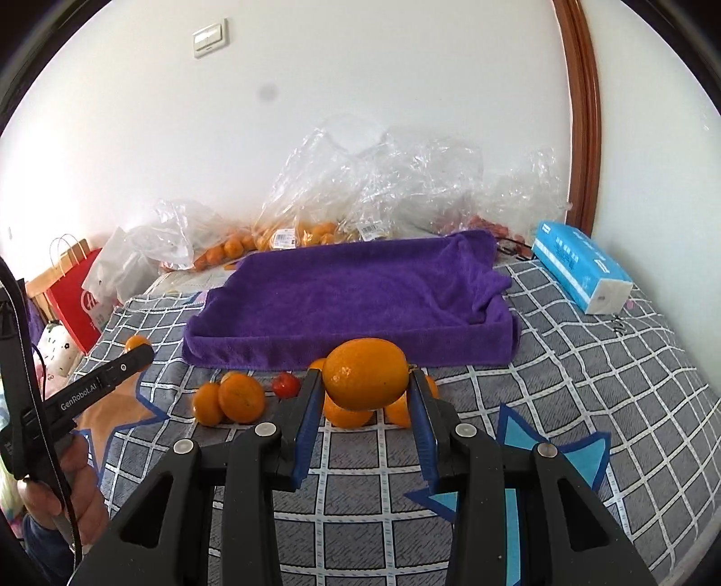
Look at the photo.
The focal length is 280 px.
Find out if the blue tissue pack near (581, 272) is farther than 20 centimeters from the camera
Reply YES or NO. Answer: YES
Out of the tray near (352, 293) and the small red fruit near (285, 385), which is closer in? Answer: small red fruit
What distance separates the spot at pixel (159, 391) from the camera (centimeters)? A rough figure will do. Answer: 23
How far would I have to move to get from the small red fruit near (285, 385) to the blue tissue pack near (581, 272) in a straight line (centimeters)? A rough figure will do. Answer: 35
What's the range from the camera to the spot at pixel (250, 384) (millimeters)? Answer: 211
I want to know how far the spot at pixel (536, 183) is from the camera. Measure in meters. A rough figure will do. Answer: 0.40
